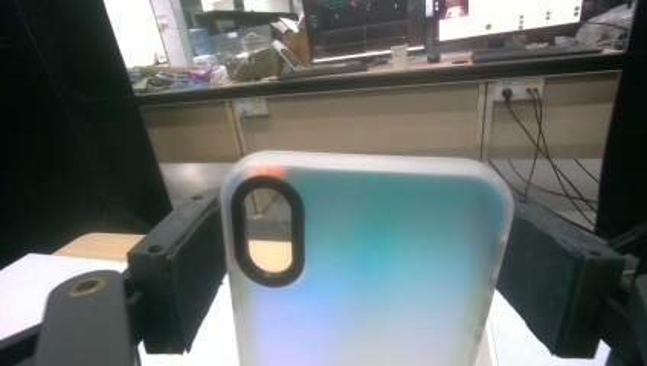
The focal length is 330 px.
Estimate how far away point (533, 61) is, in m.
1.123
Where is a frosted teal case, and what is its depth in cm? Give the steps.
Position in the image: (383, 302)
Opposite edges: (228, 259), (501, 259)
Size in pixels = 501 - 228 = 273 px
Real size ≈ 6.7 cm
Depth = focal length · real size / size in pixels = 330 · 6.7 / 273 = 8.1 cm
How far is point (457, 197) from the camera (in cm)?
7.4
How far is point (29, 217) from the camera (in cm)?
119.8
